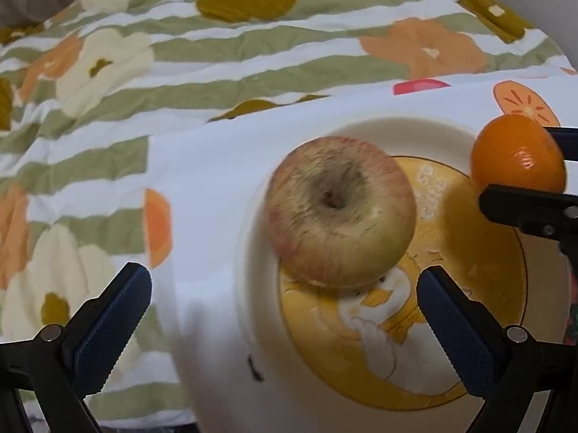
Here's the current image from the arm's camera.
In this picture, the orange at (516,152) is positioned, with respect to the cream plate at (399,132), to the right.
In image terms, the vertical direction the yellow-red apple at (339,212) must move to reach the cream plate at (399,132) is up.
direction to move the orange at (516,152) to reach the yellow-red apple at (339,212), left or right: left
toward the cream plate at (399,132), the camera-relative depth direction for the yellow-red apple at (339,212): farther
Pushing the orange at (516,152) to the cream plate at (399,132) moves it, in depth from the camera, farther
